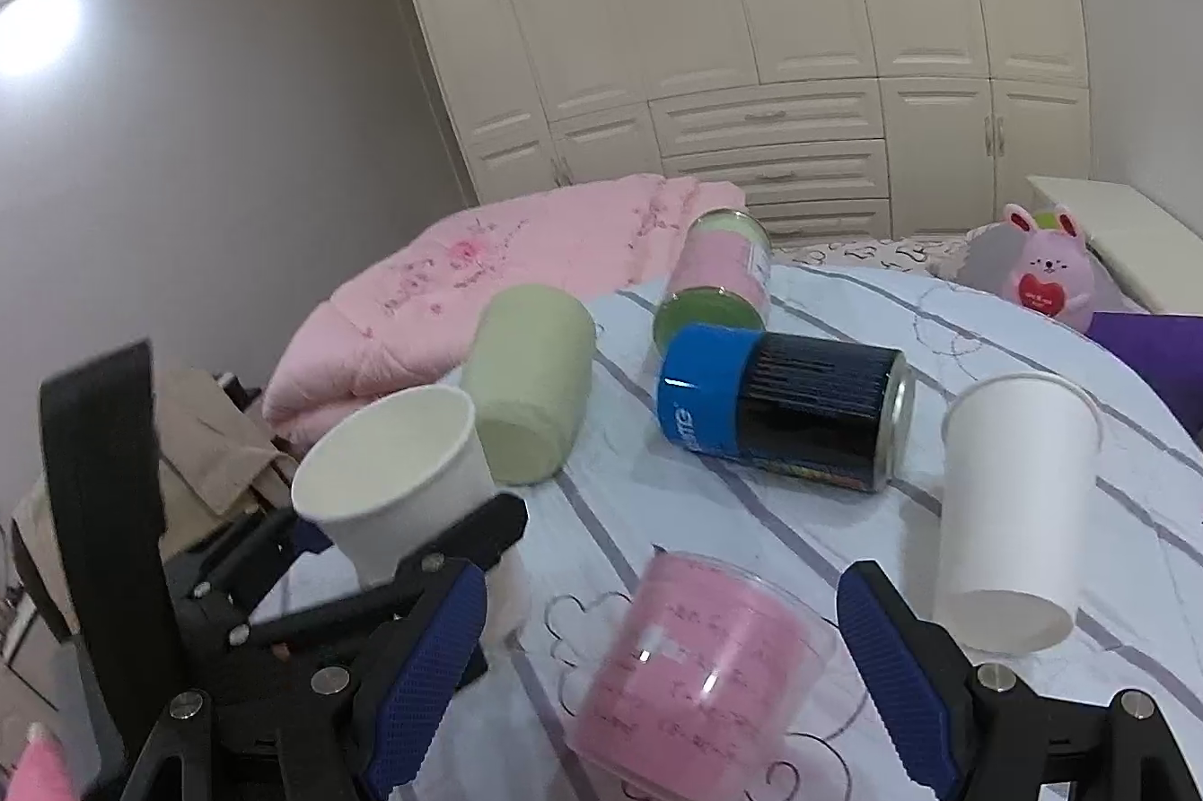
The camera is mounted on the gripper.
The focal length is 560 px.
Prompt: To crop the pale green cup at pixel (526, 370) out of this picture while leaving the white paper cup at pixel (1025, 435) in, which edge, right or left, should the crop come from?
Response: Left

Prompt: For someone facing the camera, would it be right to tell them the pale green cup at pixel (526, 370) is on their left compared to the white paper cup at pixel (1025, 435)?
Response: No

